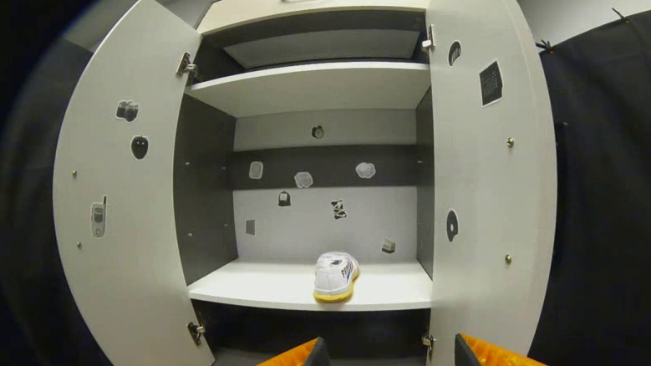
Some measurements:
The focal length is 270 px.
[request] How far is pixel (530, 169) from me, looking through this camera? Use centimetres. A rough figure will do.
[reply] ~13 cm.
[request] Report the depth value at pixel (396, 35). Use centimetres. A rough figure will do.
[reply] ~53 cm.
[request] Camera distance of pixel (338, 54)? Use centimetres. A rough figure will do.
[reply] ~65 cm.
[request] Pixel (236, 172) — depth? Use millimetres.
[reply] ~698 mm.
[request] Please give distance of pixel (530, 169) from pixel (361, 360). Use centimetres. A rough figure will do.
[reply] ~54 cm.
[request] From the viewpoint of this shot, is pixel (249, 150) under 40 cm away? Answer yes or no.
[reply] No.
